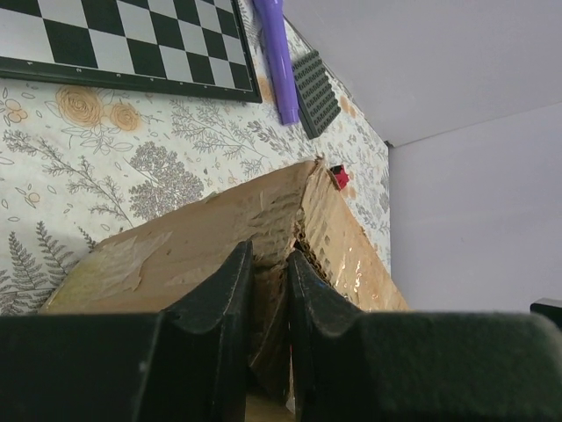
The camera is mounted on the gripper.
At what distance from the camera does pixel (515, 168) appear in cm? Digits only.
77.7
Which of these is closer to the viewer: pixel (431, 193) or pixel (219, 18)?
pixel (219, 18)
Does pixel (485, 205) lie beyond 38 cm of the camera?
Yes
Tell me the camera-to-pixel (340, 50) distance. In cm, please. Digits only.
70.5
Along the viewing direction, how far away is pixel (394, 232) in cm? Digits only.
89.5
